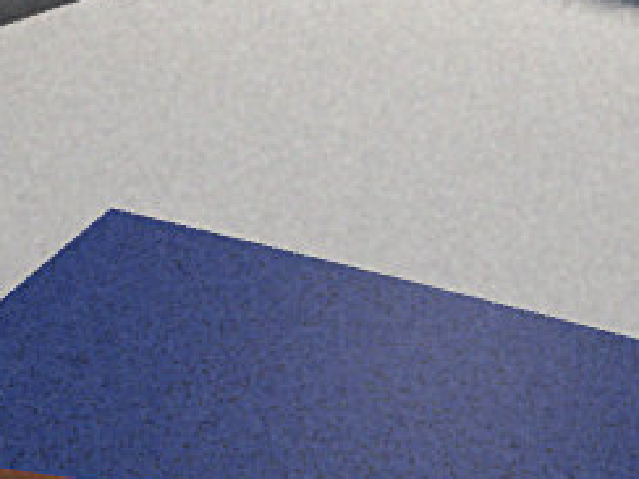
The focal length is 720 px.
The depth of pixel x=271, y=433 is 21 centimeters.
Relative to the camera, pixel x=218, y=249 sits at a depth of 30 centimeters.
The range from the camera to pixel x=147, y=286 is 27 centimeters.
